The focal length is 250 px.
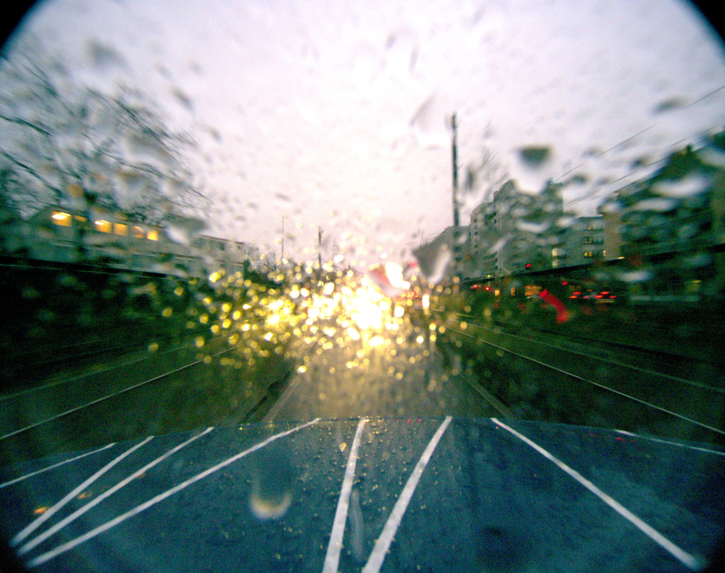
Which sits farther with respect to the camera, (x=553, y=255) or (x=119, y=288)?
(x=553, y=255)

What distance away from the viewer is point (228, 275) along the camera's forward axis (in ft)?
108

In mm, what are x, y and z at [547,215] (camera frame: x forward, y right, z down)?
(77304, 55694, -22410)

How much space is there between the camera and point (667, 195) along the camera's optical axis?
32044 mm

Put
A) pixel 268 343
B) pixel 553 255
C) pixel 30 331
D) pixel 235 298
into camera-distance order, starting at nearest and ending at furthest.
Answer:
pixel 235 298 < pixel 268 343 < pixel 30 331 < pixel 553 255

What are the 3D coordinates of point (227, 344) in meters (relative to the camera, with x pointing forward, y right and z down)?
(4.65, -2.49, 1.00)

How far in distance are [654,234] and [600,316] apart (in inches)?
1367

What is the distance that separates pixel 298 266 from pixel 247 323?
171ft

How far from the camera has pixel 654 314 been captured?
41.2 ft

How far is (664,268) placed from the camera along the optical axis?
31158 mm

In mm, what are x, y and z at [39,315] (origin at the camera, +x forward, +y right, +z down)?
(8624, -11010, 880)

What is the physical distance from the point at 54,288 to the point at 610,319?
848 inches

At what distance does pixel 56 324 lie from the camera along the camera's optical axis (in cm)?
912

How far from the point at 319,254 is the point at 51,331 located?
11034 mm

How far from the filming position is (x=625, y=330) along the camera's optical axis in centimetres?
784

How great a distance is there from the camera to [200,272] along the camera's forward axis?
30.0 m

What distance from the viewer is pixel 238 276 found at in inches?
1349

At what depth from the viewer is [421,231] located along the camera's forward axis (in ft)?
59.9

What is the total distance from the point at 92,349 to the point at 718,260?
48.7 meters

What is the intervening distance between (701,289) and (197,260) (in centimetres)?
5787

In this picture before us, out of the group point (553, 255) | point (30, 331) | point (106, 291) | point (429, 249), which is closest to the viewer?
point (30, 331)

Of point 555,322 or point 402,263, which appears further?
point 402,263

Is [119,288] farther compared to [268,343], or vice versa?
[119,288]
